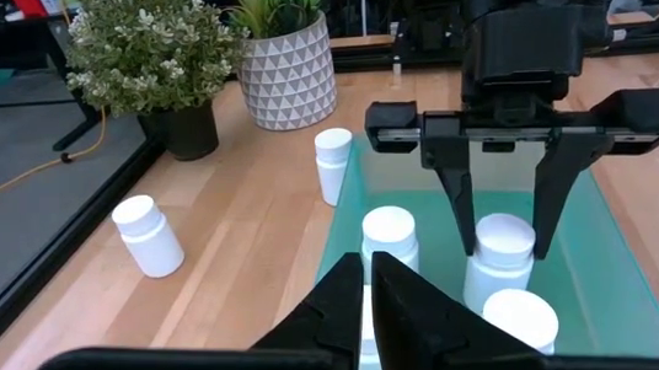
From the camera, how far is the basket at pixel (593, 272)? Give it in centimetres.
Looks like 30.0 centimetres.

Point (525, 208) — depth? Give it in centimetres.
Roughly 37.4 centimetres.

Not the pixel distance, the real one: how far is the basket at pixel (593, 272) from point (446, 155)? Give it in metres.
~0.151 metres

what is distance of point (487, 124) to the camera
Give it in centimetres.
It's 27.0 centimetres away.

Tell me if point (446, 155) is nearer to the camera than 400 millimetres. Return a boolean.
true

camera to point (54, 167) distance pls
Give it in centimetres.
The camera is 257.3 centimetres from point (54, 167).

